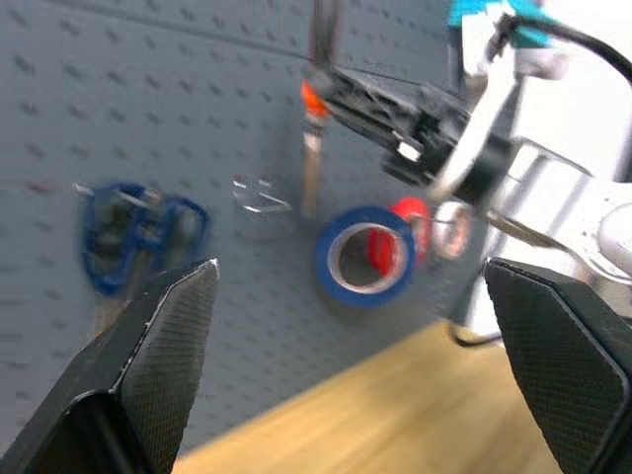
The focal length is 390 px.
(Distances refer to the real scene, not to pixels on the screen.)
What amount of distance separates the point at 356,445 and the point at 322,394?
7.5 centimetres

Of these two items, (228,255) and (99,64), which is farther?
(228,255)

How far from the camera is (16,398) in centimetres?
28.7

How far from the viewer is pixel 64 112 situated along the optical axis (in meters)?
0.251

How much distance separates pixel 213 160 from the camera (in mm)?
326

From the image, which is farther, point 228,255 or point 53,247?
point 228,255

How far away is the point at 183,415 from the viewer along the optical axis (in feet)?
0.258

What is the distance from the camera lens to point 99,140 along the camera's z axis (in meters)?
0.268

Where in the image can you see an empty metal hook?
(260, 195)

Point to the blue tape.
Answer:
(365, 254)

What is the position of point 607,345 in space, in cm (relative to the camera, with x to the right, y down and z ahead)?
(4.8, 1.8, 6.3)

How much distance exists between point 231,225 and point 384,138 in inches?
6.61

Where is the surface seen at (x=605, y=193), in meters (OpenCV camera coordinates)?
(0.163, -0.025, 0.214)

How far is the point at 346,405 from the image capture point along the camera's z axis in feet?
1.513

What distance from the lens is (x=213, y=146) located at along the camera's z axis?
12.70 inches

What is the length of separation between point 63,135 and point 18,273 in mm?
98

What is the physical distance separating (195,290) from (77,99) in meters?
0.233

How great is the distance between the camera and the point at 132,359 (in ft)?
0.203

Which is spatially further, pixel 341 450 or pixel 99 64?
pixel 341 450
